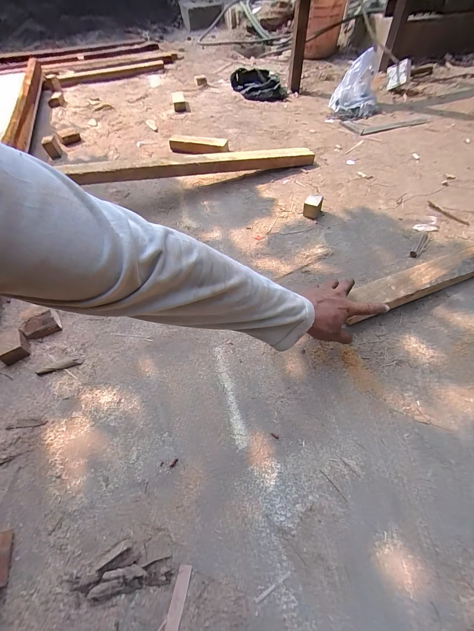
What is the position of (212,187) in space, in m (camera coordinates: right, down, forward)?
(-0.080, -0.424, 0.870)

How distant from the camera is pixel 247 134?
1.063m

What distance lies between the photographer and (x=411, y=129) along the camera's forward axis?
1.044 m

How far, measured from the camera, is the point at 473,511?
1.159 ft

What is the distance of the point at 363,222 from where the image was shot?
726 mm

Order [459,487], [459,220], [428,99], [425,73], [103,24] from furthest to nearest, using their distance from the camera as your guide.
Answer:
[103,24] → [425,73] → [428,99] → [459,220] → [459,487]

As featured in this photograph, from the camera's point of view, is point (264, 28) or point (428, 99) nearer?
point (428, 99)

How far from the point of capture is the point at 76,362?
52.0 centimetres

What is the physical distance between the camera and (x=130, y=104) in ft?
4.392

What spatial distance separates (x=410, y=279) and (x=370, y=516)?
0.428m

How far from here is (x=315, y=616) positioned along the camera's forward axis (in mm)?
308

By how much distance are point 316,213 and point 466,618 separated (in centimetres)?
76.6

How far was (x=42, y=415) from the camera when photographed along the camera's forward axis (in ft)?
1.510

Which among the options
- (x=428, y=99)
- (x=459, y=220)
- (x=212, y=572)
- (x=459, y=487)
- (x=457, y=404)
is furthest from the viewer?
(x=428, y=99)

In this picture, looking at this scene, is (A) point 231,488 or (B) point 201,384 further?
(B) point 201,384

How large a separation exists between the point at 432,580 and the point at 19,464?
597mm

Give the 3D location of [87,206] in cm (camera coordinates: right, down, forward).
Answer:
(-10.0, -7.3, 17.6)

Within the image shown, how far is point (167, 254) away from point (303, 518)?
0.389m

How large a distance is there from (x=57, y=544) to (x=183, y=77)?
1.999 metres

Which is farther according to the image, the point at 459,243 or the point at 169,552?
the point at 459,243

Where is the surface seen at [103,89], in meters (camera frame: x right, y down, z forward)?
(-0.734, -1.242, 1.448)

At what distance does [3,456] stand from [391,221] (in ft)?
3.220

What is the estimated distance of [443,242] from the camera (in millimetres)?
653
